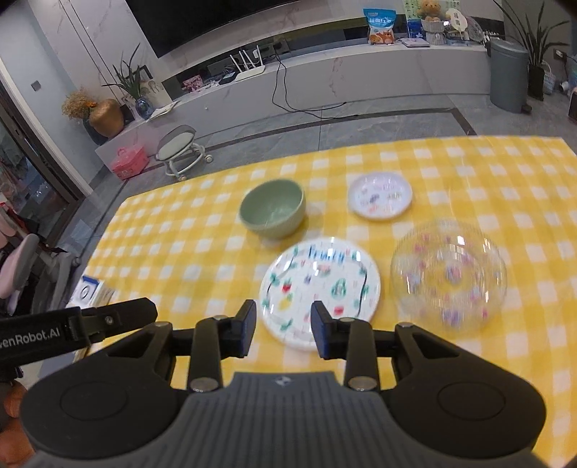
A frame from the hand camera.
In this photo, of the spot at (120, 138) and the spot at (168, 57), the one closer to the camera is the spot at (168, 57).
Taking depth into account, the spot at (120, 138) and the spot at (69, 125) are 0.70 m apart.
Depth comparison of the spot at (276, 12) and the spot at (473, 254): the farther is the spot at (276, 12).
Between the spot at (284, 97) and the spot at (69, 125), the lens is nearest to the spot at (284, 97).
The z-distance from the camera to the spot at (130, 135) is 1.81 m.
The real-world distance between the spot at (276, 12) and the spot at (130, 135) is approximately 1.45 m.
